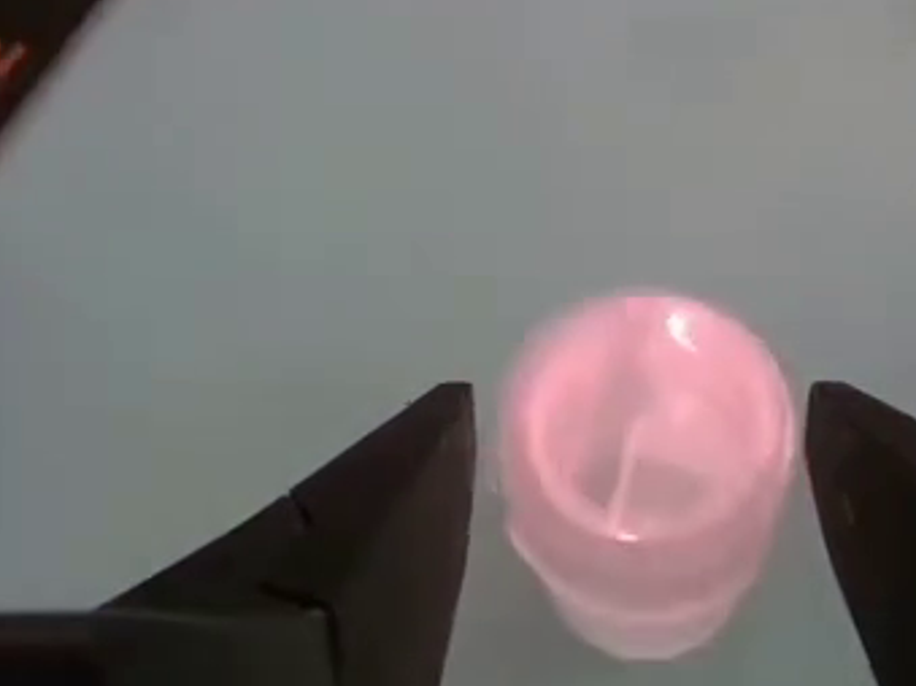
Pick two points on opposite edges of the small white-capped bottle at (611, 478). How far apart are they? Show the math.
Actual span ≈ 3.0 cm
Endpoints: (501, 478), (793, 478)
Apparent span = 793 − 501 = 292 px
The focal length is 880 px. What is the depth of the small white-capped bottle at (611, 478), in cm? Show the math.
Distance from the camera = focal length × actual span / apparent span = 880 × 3.0 / 292 = 9.0 cm
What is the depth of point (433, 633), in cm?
8.6
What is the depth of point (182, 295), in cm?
17.1
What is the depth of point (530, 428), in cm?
8.9
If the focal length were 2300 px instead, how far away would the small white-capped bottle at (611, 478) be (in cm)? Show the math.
Distance from the camera = focal length × actual span / apparent span = 2300 × 3.0 / 292 = 23.6 cm
